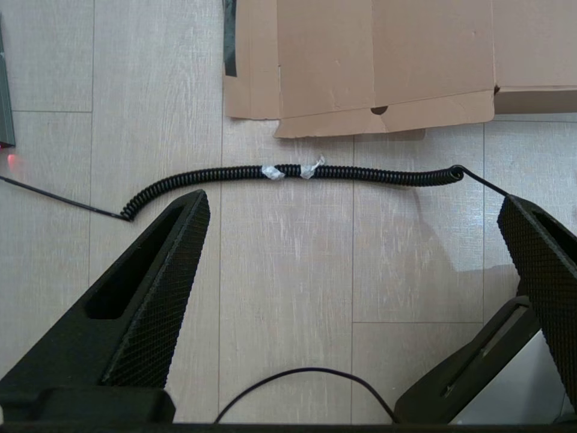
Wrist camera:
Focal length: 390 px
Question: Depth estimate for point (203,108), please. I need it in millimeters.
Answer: 634 mm

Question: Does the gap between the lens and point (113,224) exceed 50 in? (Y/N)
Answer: N

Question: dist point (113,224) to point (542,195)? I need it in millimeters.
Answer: 683 mm

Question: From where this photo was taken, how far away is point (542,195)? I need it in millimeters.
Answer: 580 mm

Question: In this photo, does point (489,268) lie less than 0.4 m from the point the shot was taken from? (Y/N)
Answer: N

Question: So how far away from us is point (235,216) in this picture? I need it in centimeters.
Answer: 62.6 cm

